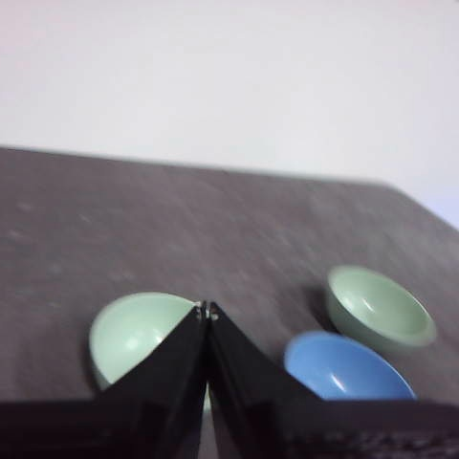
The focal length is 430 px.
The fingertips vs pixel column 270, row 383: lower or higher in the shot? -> In the shot, the fingertips appear higher than pixel column 270, row 383.
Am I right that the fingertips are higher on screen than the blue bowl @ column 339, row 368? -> Yes.
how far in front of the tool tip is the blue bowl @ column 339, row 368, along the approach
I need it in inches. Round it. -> Roughly 11in ahead of the tips.
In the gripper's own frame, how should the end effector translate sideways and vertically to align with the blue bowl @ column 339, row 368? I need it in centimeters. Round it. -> Move 15cm right and 24cm down.
